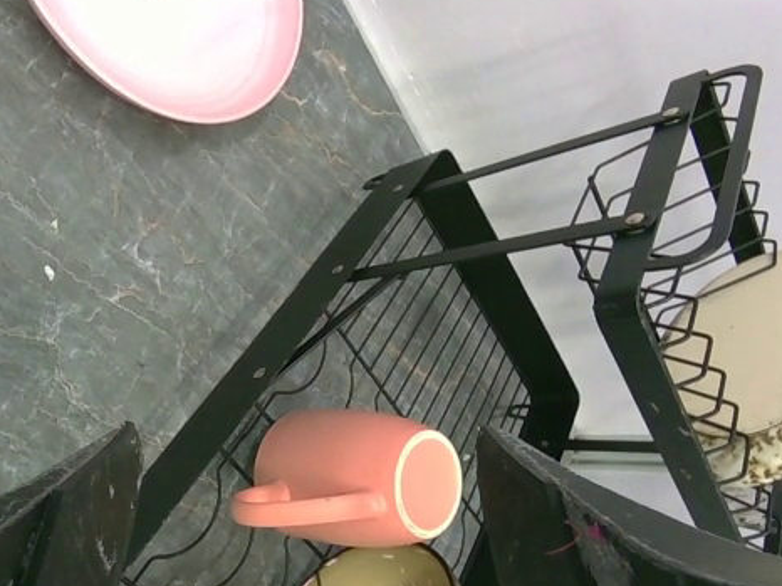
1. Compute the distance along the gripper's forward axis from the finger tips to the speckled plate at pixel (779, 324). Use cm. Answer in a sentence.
Only counting the approach direction, the speckled plate at pixel (779, 324) is forward of the fingertip plane by 16.1 cm.
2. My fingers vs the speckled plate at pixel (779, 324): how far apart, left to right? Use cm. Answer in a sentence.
To be in line with the speckled plate at pixel (779, 324), the fingertips should slide 25.8 cm right.
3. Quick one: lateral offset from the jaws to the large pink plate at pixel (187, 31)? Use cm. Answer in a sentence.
The sideways correction needed to align the end effector with the large pink plate at pixel (187, 31) is 7.9 cm left.
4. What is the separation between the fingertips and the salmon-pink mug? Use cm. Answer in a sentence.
The separation between the fingertips and the salmon-pink mug measures 20.6 cm.
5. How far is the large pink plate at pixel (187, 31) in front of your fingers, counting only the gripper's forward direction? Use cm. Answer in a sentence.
The gripper's remaining advance to be level with the large pink plate at pixel (187, 31) is 35.2 cm.
